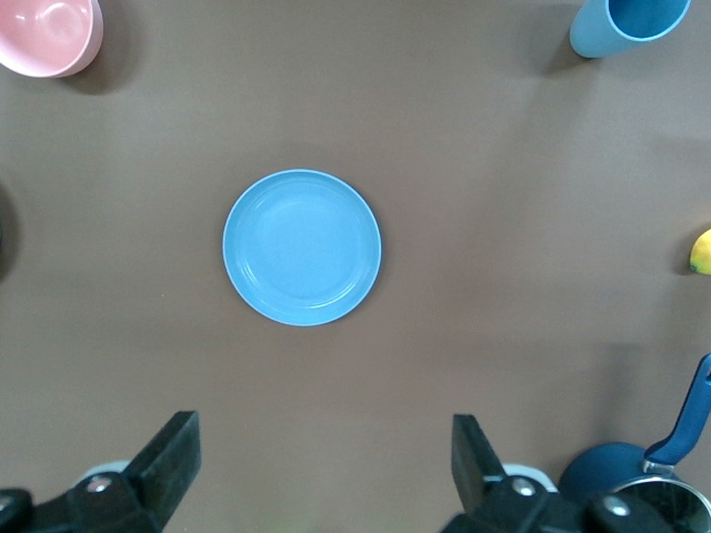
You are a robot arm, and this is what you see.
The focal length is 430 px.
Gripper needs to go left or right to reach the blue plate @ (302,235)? left
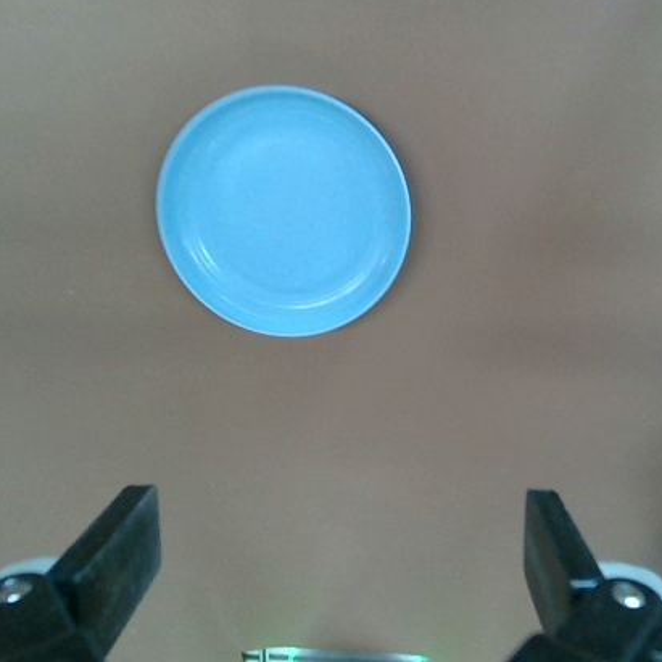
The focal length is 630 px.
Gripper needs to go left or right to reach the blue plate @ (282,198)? left
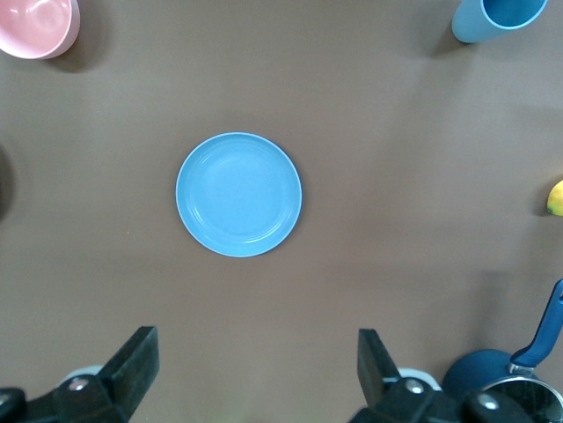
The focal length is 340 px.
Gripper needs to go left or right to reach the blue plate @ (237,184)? left
